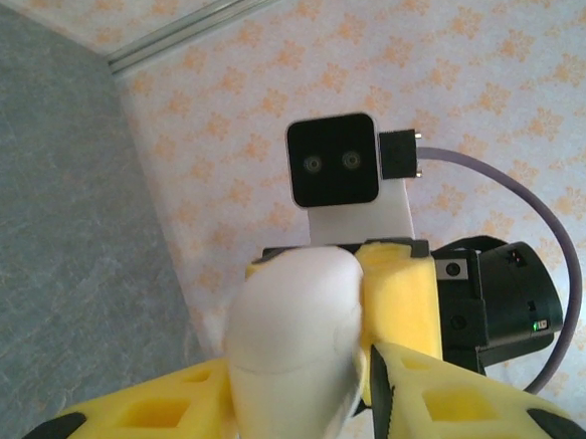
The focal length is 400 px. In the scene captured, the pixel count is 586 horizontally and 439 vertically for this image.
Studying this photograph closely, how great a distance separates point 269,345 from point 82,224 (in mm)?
587

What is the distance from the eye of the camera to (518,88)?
2.202 feet

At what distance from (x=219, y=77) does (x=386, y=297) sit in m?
0.77

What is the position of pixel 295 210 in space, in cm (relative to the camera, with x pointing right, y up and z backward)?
(0.4, 1.8, -76.8)

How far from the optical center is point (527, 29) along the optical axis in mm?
664

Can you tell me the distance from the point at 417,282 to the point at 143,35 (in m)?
0.84

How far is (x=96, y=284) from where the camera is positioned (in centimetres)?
56.5

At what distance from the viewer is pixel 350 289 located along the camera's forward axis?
8.9 centimetres

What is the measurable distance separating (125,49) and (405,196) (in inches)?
31.08

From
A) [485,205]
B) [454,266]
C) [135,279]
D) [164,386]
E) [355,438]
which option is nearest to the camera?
[164,386]

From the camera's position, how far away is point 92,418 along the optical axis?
0.207 ft

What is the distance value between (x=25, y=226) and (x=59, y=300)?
0.10 meters

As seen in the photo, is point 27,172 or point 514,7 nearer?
point 27,172

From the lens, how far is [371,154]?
0.17m

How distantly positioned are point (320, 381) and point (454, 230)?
0.70 metres

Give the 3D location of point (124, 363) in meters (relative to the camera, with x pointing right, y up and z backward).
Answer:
(-0.241, -0.205, -0.564)

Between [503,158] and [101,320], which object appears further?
[503,158]

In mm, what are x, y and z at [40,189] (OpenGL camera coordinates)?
(-334, 40, -525)

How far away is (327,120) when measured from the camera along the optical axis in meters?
0.18

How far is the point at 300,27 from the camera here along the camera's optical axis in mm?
745

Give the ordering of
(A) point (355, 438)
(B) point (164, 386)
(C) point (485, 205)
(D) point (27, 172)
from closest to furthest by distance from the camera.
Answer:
(B) point (164, 386) < (D) point (27, 172) < (C) point (485, 205) < (A) point (355, 438)

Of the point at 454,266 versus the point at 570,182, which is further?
the point at 570,182

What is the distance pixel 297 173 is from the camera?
184mm
